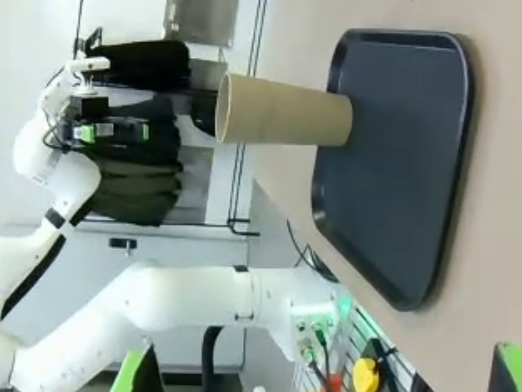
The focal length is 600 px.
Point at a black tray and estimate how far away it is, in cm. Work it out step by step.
Location: (384, 190)
Edge pixels: (370, 283), (410, 32)
Span in the image = √((410 − 370)² + (283 − 32)²) = 254 px
Actual span ≈ 26.5 cm
Distance from the camera = focal length × actual span ÷ span in the image = 600 × 26.5 ÷ 254 = 62.6 cm
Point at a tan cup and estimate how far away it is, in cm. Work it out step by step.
Location: (259, 112)
Edge pixels: (282, 144), (284, 84)
Span in the image = √((284 − 282)² + (144 − 84)²) = 60 px
Actual span ≈ 7.2 cm
Distance from the camera = focal length × actual span ÷ span in the image = 600 × 7.2 ÷ 60 = 72.0 cm
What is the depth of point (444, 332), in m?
0.513
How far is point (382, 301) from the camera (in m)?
0.629
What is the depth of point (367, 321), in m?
0.986
